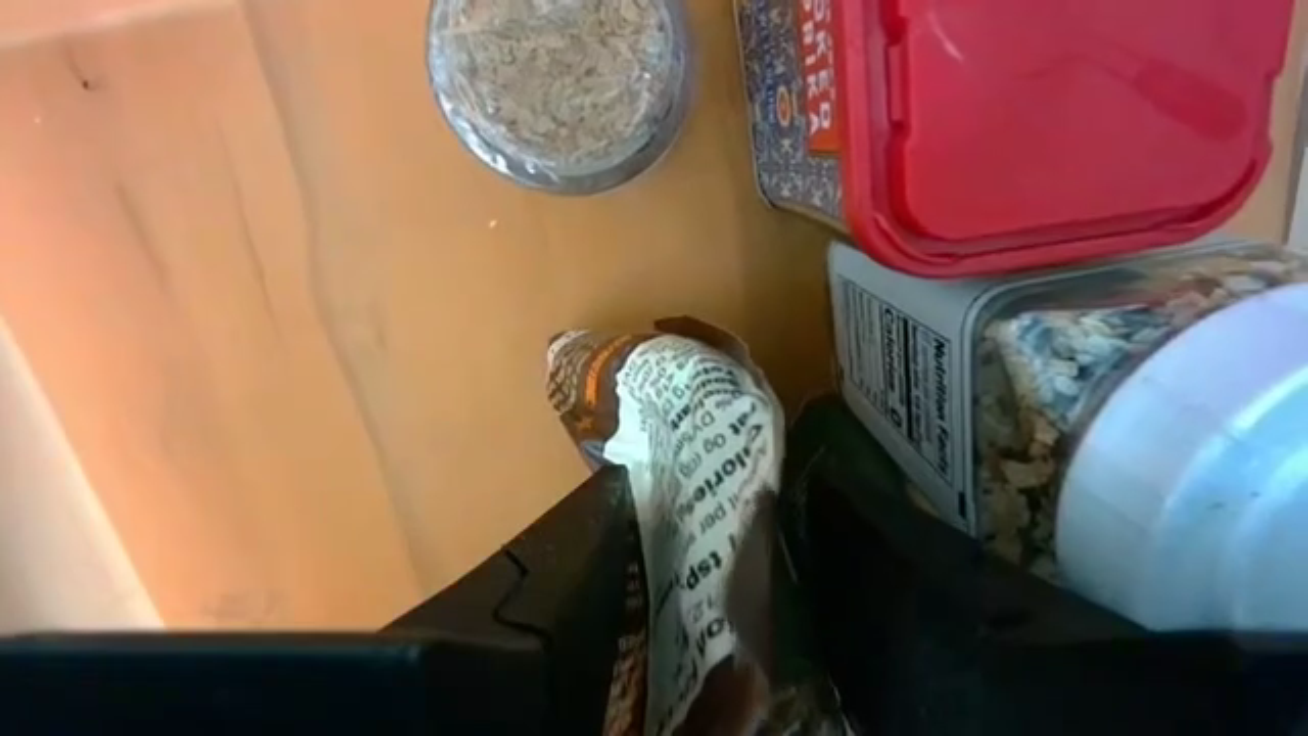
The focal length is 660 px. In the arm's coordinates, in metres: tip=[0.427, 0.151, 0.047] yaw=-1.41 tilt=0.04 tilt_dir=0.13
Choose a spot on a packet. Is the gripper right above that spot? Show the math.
Packet: at (665, 401)
Going straight down, the gripper lands at: (721, 489)
Offset right in the image ≈ -0.009 m
Offset up in the image ≈ 0.017 m
Image right, in the arm's axes = (cos(yaw), sin(yaw)) = (cos(-1.41), sin(-1.41)) = (0.160, -0.987)
Image up, in the arm's axes = (-sin(yaw), cos(yaw)) = (0.987, 0.160)
Move = offset right × image right + offset up × image up = -0.009 × (0.160, -0.987) + 0.017 × (0.987, 0.160) = (0.015, 0.012) m
New position = tip + move = (0.427, 0.151) + (0.015, 0.012) = (0.442, 0.163) m
Length of the move = √(0.015² + 0.012²) = 0.019 m
Lined up (within 0.02 m)? 0.019 < 0.02, so yes
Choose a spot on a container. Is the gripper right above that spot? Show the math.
Container: at (1006, 135)
Going straight down, the gripper lands at: (721, 489)
Offset right in the image ≈ 0.027 m
Offset up in the image ≈ 0.054 m
Image right, in the arm's axes = (cos(yaw), sin(yaw)) = (cos(-1.41), sin(-1.41)) = (0.160, -0.987)
Image up, in the arm's axes = (-sin(yaw), cos(yaw)) = (0.987, 0.160)
Move = offset right × image right + offset up × image up = 0.027 × (0.160, -0.987) + 0.054 × (0.987, 0.160) = (0.058, -0.018) m
New position = tip + move = (0.427, 0.151) + (0.058, -0.018) = (0.485, 0.133) m
Length of the move = √(0.058² + (-0.018)²) = 0.061 m
Lined up (within 0.02 m)? 0.061 ≥ 0.02, so no
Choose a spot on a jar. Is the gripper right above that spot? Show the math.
Jar: at (561, 72)
Going straight down, the gripper lands at: (721, 489)
Offset right in the image ≈ -0.031 m
Offset up in the image ≈ 0.071 m
Image right, in the arm's axes = (cos(yaw), sin(yaw)) = (cos(-1.41), sin(-1.41)) = (0.160, -0.987)
Image up, in the arm's axes = (-sin(yaw), cos(yaw)) = (0.987, 0.160)
Move = offset right × image right + offset up × image up = -0.031 × (0.160, -0.987) + 0.071 × (0.987, 0.160) = (0.065, 0.042) m
New position = tip + move = (0.427, 0.151) + (0.065, 0.042) = (0.492, 0.193) m
Length of the move = √(0.065² + 0.042²) = 0.077 m
Lined up (within 0.02 m)? 0.077 ≥ 0.02, so no
